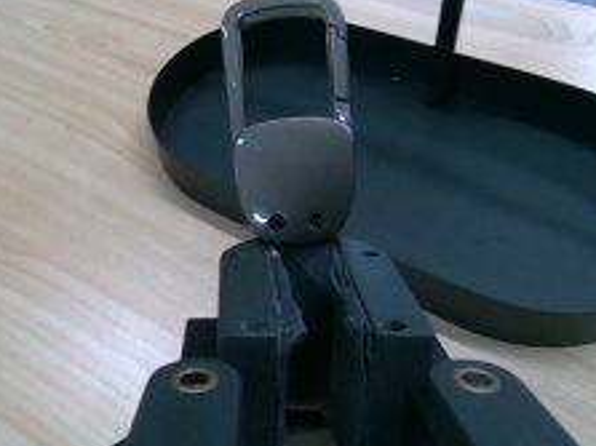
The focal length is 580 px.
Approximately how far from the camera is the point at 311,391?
0.084m

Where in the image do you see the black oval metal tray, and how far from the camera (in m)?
[538,201], 0.320 m

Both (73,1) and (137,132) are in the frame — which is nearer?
(137,132)

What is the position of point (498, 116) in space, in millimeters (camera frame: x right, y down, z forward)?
(119, -64, 363)

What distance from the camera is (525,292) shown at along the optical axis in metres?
0.283

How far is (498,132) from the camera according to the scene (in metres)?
0.354

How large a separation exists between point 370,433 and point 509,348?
8.38 inches

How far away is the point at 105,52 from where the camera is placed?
16.82 inches

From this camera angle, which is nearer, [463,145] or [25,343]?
[25,343]

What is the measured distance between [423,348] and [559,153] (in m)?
0.305

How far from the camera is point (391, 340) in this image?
0.233 feet

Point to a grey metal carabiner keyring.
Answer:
[289,145]

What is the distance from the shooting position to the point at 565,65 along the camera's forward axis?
39.9 centimetres

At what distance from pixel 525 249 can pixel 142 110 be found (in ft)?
0.810

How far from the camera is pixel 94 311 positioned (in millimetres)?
282

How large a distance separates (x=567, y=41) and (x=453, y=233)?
19.8 cm

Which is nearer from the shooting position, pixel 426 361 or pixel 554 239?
pixel 426 361

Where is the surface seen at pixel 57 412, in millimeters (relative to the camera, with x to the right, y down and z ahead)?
(-108, 85, 248)

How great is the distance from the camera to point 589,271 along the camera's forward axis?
29.1 cm
